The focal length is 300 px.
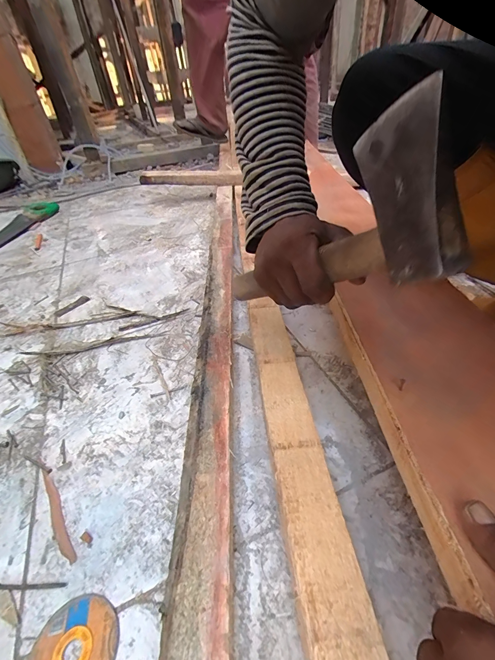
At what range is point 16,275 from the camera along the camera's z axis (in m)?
0.761

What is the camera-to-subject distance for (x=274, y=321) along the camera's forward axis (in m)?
0.508

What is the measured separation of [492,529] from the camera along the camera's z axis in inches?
7.14

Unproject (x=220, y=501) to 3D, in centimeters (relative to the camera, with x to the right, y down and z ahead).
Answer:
(-2.6, 16.9, 30.0)

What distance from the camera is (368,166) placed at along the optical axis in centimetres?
20.9

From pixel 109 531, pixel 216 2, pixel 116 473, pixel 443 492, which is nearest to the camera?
pixel 443 492

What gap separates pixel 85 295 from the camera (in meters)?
0.679

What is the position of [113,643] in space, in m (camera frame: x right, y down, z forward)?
(-0.112, 0.262, 0.254)

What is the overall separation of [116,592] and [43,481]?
15.8 cm

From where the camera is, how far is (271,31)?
11.91 inches

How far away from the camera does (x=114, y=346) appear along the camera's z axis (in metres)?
0.540

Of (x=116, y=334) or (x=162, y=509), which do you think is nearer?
(x=162, y=509)

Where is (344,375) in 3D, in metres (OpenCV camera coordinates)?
(0.145, 0.068, 0.454)

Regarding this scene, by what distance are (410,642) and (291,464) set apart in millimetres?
157

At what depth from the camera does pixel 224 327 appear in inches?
19.84

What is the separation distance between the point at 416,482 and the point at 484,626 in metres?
0.091

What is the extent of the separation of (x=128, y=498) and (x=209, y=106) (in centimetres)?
146.0

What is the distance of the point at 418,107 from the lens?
0.560ft

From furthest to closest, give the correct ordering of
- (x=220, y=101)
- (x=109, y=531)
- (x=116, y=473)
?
(x=220, y=101), (x=116, y=473), (x=109, y=531)

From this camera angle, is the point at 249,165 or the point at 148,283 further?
the point at 148,283

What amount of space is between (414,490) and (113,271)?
29.74 inches

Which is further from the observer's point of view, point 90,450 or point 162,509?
point 90,450

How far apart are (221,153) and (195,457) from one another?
1.536 metres
